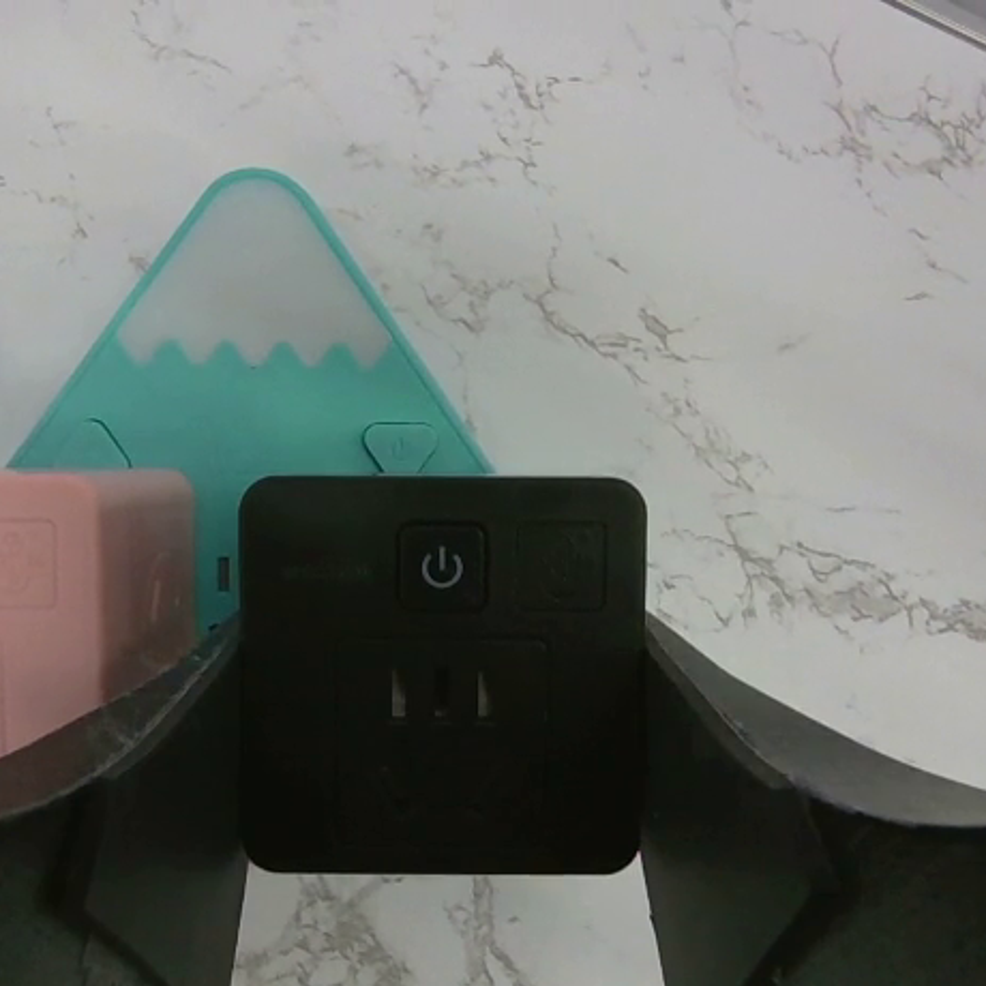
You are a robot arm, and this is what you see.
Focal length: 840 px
Prompt: Would the black cube socket at pixel column 444, row 631 make it through a 5 inches-wide passage? Write 1 for yes and 0 for no.
Response: 1

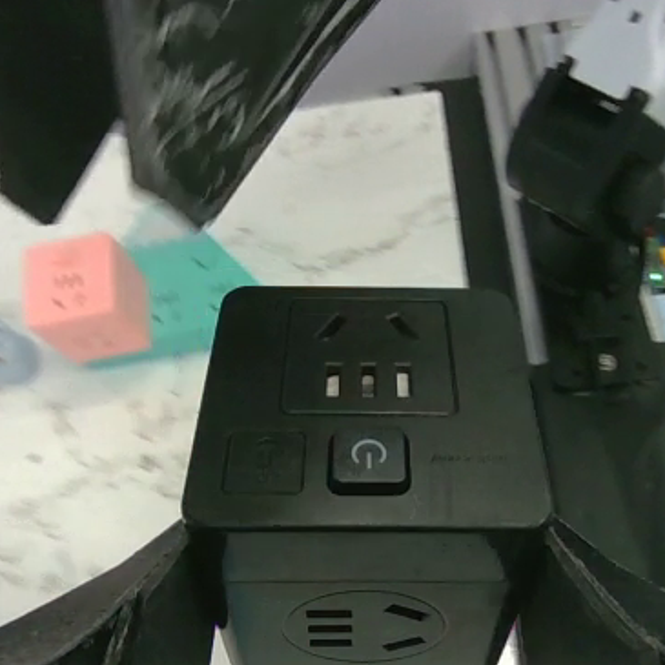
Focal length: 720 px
Prompt: Would the pink socket cube at pixel column 86, row 296 make it through a 7 inches-wide passage? Write 1 for yes and 0 for no.
Response: 1

